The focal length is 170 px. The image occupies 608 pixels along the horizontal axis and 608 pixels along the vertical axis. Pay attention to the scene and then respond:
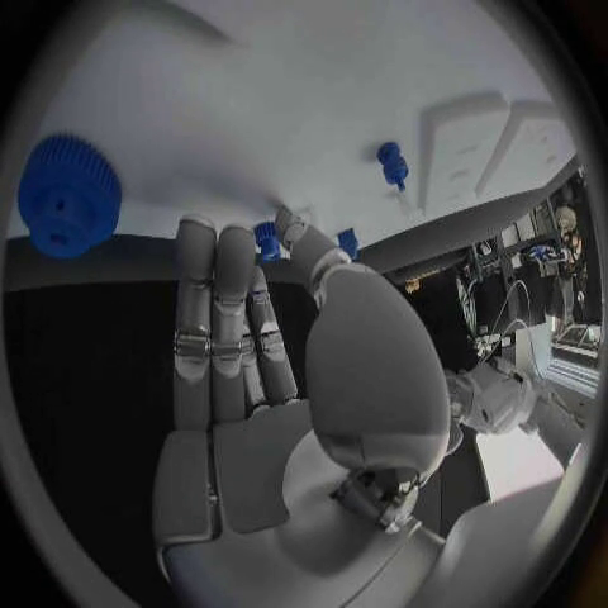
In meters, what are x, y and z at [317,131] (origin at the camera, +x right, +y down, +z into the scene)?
(0.008, -0.061, 0.060)

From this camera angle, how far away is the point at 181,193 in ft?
0.229

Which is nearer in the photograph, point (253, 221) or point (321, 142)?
point (321, 142)

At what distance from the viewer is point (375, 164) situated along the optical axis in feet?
0.271

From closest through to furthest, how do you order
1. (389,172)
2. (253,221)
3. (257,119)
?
1. (257,119)
2. (389,172)
3. (253,221)

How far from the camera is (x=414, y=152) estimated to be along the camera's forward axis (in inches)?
2.82

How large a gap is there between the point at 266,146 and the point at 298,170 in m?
0.023

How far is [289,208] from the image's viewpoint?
0.113m

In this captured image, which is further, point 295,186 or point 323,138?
point 295,186

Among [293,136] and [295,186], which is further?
[295,186]

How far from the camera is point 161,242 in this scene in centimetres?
10.7

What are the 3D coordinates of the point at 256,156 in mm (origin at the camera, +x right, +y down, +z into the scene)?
(-20, -55, 67)

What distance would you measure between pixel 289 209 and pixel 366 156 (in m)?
0.059

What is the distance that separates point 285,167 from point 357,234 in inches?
5.28

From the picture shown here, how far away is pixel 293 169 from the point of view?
0.080m

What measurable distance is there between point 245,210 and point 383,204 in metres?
0.114

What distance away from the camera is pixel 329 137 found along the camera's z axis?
0.064 m

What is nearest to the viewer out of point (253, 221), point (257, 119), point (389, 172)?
point (257, 119)

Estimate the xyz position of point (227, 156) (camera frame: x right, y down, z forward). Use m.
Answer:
(-0.032, -0.053, 0.061)

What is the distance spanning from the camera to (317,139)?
0.065 meters

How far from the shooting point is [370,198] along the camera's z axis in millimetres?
118

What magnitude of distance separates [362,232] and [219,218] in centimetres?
15.2

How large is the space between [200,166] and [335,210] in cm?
10.2
